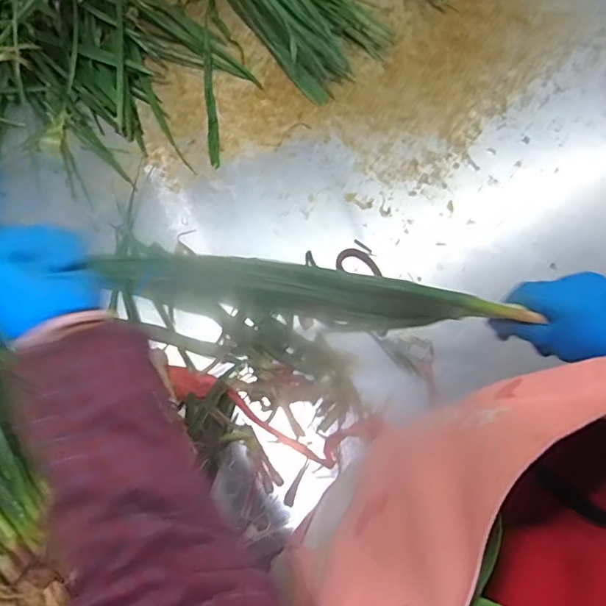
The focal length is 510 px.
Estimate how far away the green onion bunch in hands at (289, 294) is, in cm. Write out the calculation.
Edges: (87, 262), (543, 323)
Physical size ≈ 37.0 cm
Size in the image = sqrt((543 - 87)^2 + (323 - 262)^2) = 460 px
Depth = focal length * physical size / size in the image = 510 * 37.0 / 460 = 41.0 cm
